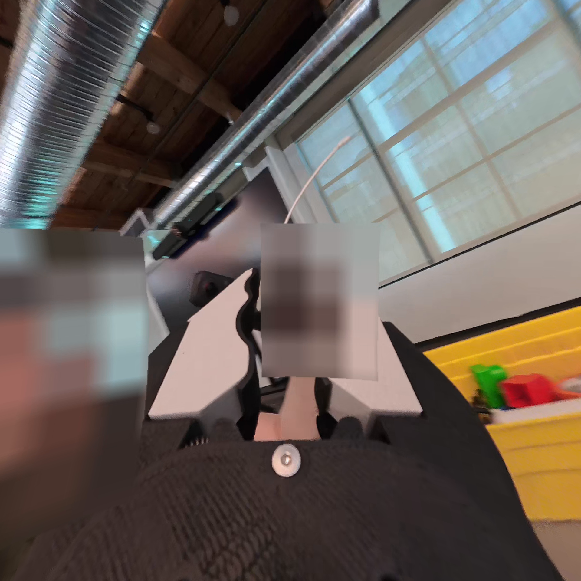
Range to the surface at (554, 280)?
2.08 m
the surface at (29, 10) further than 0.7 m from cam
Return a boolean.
true
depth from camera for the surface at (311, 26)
2.32 m
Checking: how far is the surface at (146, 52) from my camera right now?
1.81 m
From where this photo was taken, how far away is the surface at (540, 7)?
1.92 m
